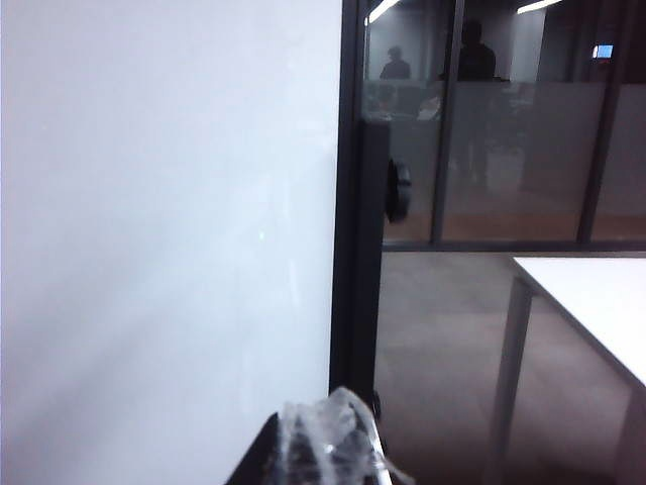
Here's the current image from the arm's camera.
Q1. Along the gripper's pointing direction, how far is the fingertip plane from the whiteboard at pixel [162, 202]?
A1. around 24.4 cm

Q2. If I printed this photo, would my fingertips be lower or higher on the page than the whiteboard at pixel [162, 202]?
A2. lower

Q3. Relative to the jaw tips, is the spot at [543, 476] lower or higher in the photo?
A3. lower

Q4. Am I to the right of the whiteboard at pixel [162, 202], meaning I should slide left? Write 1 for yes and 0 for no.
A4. 1

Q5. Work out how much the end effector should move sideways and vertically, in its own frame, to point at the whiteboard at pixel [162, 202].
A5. 12.1 cm to the left, 7.4 cm down

